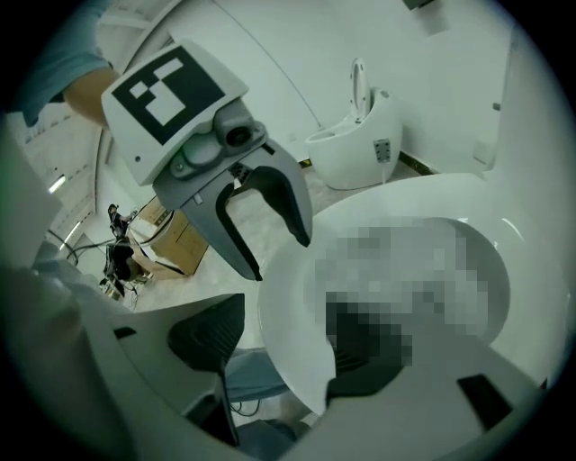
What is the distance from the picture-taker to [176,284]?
111.1 centimetres

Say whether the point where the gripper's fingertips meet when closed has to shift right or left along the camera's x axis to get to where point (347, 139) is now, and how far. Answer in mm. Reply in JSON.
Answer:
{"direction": "right", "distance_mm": 376}

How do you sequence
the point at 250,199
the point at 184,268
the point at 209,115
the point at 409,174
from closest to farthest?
the point at 209,115, the point at 409,174, the point at 184,268, the point at 250,199

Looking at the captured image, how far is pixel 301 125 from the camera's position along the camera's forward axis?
1.39m

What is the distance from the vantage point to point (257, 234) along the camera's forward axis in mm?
1145

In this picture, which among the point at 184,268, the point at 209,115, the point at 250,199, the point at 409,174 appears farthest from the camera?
the point at 250,199

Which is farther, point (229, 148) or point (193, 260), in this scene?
point (193, 260)

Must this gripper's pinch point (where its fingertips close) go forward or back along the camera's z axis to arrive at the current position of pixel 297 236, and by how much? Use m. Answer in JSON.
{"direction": "forward", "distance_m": 0.034}

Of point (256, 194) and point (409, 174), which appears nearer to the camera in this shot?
point (409, 174)

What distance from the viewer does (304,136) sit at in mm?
1479

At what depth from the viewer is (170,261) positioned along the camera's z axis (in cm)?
90.0

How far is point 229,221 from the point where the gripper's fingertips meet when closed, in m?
0.07

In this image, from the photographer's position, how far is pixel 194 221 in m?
0.11

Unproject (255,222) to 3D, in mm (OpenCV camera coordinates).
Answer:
(-314, -41, 1286)

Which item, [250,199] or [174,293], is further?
[250,199]

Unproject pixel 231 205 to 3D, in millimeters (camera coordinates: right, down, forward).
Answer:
(-778, -297, 1798)

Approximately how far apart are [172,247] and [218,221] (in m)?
1.23

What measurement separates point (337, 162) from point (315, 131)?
0.90 metres

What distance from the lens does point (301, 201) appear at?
130 mm

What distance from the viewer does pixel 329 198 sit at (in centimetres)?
105.7

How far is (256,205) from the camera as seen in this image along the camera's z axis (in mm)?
1506

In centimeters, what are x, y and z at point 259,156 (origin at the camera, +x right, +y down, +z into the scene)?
(-2.6, -6.4, 11.4)

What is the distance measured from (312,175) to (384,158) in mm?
982

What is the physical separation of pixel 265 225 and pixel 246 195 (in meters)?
0.87

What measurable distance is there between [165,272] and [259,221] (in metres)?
1.10

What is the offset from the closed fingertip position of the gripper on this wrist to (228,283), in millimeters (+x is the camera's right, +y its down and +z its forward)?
(-418, 347, 777)

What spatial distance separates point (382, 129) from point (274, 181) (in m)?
0.92
